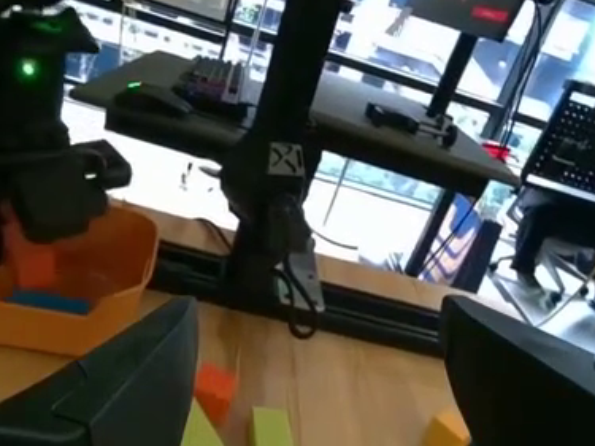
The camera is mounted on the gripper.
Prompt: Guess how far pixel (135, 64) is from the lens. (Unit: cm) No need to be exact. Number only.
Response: 107

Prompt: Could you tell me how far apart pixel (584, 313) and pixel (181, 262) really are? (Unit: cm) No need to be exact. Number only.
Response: 321

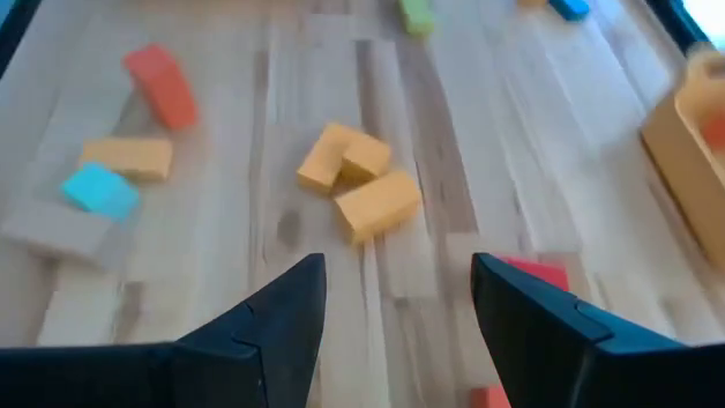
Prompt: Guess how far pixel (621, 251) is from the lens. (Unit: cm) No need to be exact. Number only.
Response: 31

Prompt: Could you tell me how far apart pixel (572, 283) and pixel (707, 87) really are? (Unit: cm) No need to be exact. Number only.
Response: 25

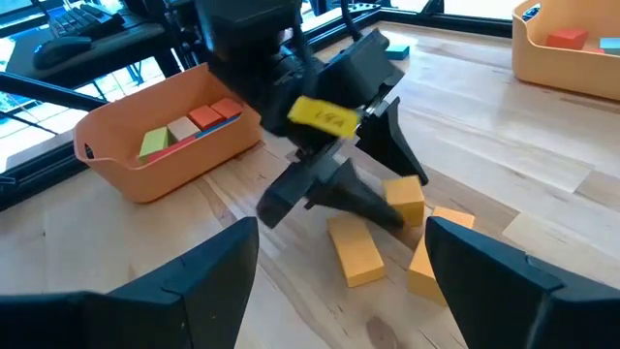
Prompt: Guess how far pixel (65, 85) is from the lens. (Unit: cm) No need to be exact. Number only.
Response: 70

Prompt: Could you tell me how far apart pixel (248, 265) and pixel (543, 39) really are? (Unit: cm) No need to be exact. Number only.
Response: 50

